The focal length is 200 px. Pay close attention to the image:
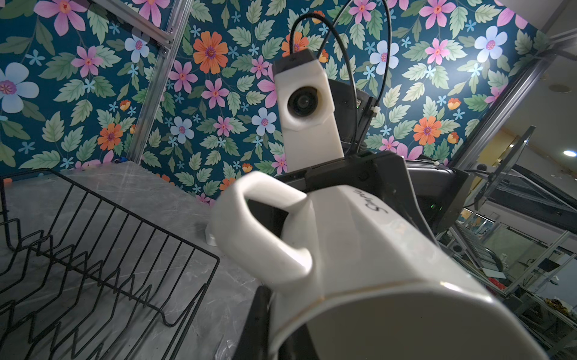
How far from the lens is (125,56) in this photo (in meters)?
0.549

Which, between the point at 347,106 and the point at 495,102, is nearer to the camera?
the point at 347,106

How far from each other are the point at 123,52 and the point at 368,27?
0.701m

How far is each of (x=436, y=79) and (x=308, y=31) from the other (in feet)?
1.396

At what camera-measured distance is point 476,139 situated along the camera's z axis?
2.112 feet

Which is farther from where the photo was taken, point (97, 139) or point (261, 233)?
point (97, 139)

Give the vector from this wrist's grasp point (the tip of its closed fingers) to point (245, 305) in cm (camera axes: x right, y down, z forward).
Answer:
(-7.0, 21.1, 36.4)

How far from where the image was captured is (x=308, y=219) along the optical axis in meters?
0.086

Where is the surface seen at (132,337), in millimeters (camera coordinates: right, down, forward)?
(-220, 222, 307)

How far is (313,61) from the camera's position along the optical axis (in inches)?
5.03

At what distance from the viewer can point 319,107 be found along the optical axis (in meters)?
0.144

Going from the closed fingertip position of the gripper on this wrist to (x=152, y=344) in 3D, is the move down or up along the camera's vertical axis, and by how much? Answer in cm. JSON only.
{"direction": "down", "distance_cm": 18.6}

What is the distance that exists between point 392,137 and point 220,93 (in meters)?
0.607

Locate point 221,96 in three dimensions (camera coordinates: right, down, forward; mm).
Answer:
(-189, -276, 693)

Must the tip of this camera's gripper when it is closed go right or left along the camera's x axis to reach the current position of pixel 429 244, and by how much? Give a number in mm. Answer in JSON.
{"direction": "right", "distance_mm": 52}

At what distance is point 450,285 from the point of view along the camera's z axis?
5.4cm

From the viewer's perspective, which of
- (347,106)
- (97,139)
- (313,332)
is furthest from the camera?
(97,139)

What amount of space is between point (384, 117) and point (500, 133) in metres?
0.359

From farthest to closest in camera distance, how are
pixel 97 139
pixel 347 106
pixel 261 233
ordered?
pixel 97 139
pixel 347 106
pixel 261 233

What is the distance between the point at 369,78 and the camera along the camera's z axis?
64.5cm

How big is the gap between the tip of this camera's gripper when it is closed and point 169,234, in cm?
32.7

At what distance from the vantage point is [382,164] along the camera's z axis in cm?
14.5

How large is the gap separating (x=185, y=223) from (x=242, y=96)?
1.396ft

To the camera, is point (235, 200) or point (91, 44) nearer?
point (235, 200)

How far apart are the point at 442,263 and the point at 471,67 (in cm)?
85.6

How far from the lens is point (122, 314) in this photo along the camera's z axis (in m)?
0.325

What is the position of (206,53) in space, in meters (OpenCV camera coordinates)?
(-0.231, -0.397, 0.663)
